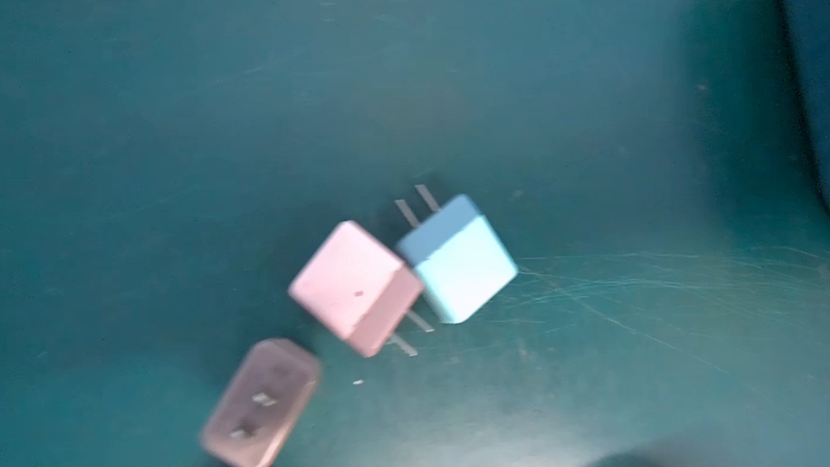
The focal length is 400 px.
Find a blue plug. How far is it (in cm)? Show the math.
Pixel: (458, 260)
Endpoints: (414, 270), (488, 223)
Size in pixels = √((488 - 414)² + (270 - 223)²) = 88 px
Real size ≈ 4.1 cm
Distance from the camera = focal length × real size / size in pixels = 400 × 4.1 / 88 = 18.6 cm
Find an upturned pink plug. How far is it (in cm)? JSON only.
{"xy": [260, 404], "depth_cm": 14.5}
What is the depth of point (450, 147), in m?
0.212
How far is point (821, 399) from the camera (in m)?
0.237
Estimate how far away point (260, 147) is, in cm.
19.5
